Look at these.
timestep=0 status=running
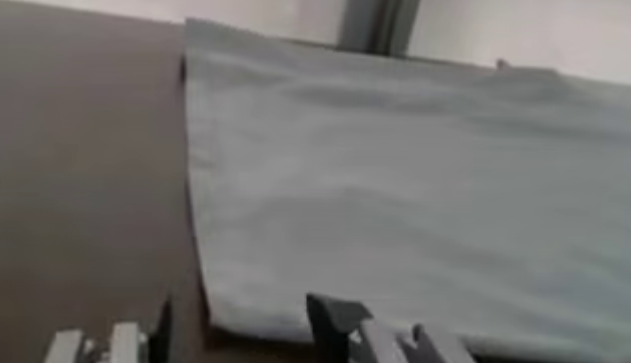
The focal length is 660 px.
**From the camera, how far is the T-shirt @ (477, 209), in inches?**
14.5

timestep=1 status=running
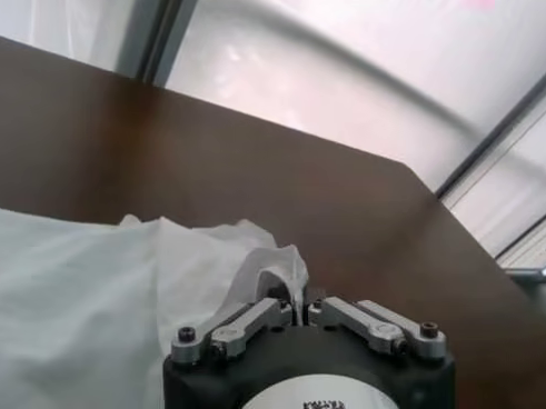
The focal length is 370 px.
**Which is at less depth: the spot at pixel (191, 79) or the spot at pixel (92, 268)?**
spot at pixel (92, 268)

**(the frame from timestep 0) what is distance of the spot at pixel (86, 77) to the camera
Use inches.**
16.7

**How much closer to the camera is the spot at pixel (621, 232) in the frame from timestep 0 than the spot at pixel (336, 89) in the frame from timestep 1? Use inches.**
21.1

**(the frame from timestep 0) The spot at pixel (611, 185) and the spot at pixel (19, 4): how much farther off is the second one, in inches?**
4.6

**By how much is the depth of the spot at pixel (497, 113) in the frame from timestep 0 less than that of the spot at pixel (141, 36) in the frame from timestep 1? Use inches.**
6.0

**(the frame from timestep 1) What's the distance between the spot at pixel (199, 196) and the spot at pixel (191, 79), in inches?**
17.3

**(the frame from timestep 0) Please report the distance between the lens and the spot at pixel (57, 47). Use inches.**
18.5

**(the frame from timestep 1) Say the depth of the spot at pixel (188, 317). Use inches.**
11.4

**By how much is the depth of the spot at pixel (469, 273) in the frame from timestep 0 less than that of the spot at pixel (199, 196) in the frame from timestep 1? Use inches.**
4.0

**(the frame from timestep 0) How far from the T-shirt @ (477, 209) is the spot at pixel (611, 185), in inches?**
4.7

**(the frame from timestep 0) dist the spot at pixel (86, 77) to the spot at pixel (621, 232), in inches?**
13.1

